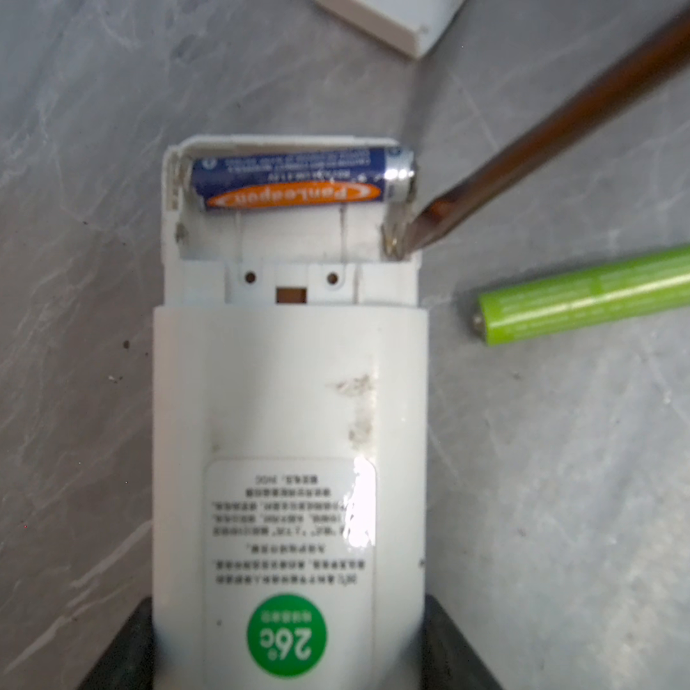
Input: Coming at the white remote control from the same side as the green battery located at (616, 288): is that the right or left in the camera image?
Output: right
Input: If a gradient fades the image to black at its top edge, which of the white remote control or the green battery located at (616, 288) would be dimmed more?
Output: the green battery
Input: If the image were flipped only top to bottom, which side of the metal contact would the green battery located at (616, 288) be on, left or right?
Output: right
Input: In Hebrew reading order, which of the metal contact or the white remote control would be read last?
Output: the white remote control
